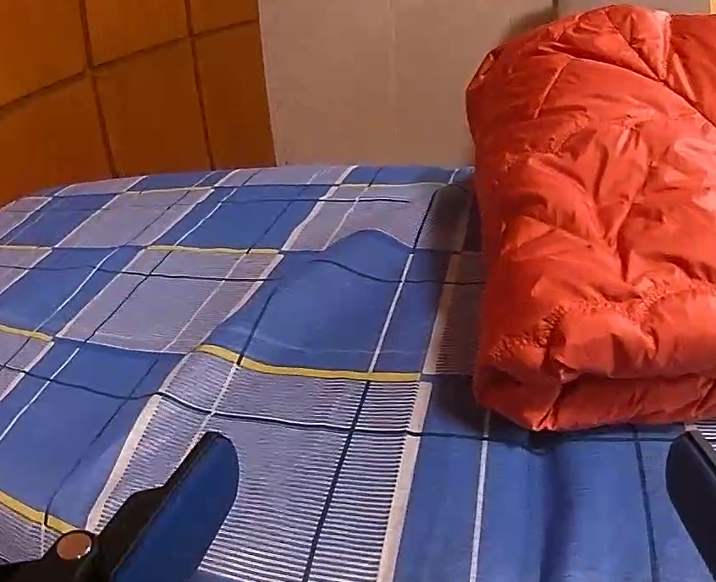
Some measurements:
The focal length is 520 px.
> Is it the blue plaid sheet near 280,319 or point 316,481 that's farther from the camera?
The blue plaid sheet near 280,319.
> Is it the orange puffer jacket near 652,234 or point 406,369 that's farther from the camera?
Point 406,369.
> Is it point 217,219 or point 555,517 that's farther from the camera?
Point 217,219.
